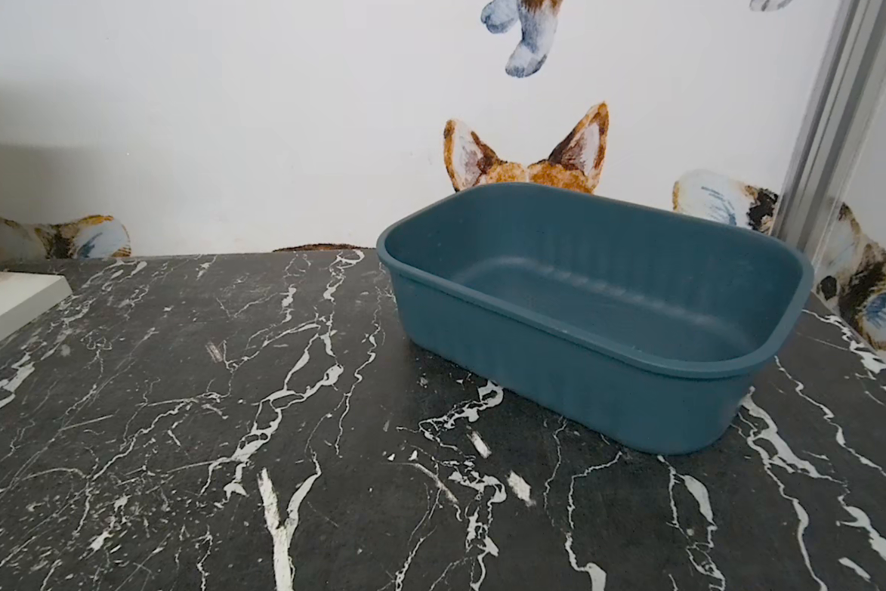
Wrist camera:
Operator: Width of the storage box please. Use centimeters. No need to be exact.
Robot: about 21 cm
Operator: Find the distance between the storage box and the camera. Use centimeters. No need to be exact.
Robot: about 38 cm
